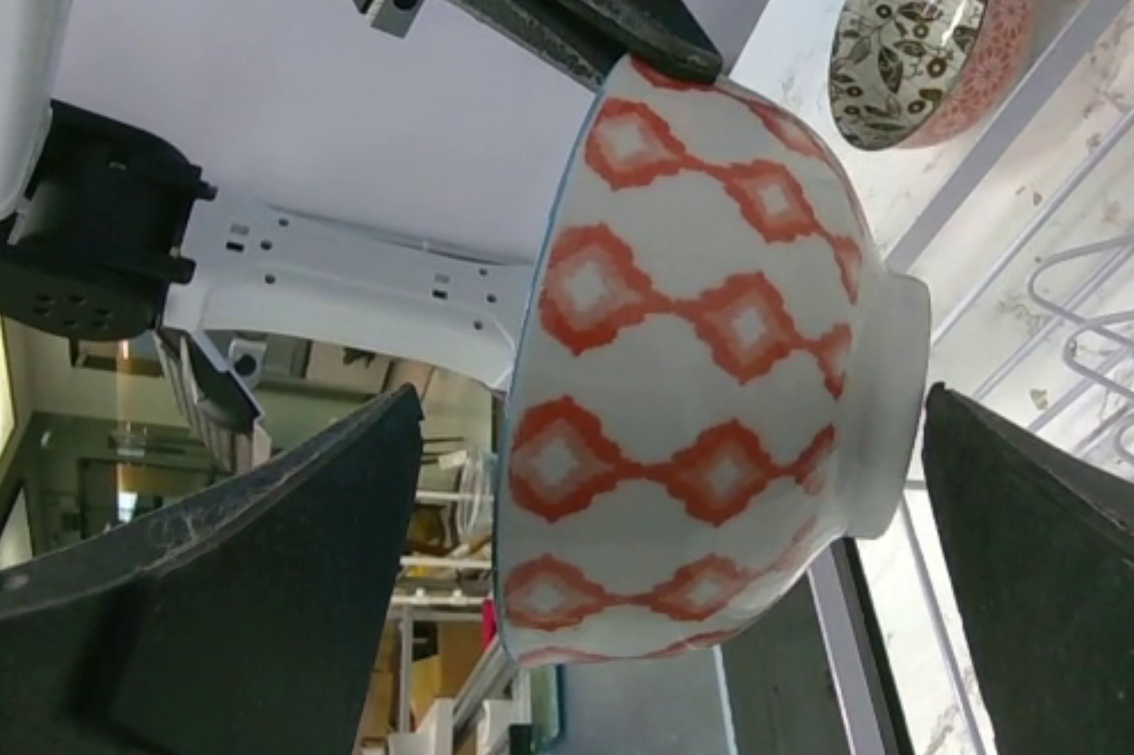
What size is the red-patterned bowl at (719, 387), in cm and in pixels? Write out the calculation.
Real size ≈ 8.8 cm
Opposite edges: (656, 655), (782, 111)
Size in the image = √((782 - 656)² + (655 - 111)²) = 558 px
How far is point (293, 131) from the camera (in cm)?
79.4
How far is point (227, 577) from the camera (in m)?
0.085
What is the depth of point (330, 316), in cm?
47.3
